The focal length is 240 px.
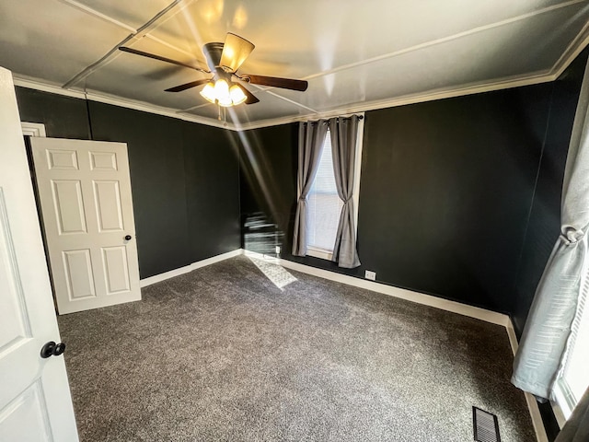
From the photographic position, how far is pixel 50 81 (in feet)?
8.03

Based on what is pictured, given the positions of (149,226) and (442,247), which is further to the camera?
(149,226)

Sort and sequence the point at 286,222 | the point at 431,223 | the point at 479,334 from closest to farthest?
the point at 479,334 → the point at 431,223 → the point at 286,222

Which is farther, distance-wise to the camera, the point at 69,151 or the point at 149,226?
the point at 149,226

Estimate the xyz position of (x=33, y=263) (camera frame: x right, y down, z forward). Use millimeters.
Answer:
(-1005, 165, 917)

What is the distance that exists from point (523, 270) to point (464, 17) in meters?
2.23

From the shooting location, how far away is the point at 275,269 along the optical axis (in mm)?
4094

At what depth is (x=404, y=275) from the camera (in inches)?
121

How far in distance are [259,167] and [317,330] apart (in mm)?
2929

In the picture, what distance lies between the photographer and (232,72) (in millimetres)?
1675

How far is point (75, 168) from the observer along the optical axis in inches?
102

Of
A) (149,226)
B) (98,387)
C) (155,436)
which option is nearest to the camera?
(155,436)

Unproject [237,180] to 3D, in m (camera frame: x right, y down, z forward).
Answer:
(-1.09, -0.79, 4.60)

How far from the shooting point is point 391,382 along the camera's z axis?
183 centimetres

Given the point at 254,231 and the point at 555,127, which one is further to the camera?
the point at 254,231

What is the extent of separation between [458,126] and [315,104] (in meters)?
1.67

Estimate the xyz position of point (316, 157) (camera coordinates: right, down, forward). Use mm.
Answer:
(315, -932, 3467)

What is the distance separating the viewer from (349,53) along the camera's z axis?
6.04 ft

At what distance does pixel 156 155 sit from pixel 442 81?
3589 mm

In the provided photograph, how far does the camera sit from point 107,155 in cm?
271

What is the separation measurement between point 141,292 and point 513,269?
4.36 meters

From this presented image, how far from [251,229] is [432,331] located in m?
3.30

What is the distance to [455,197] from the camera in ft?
8.71
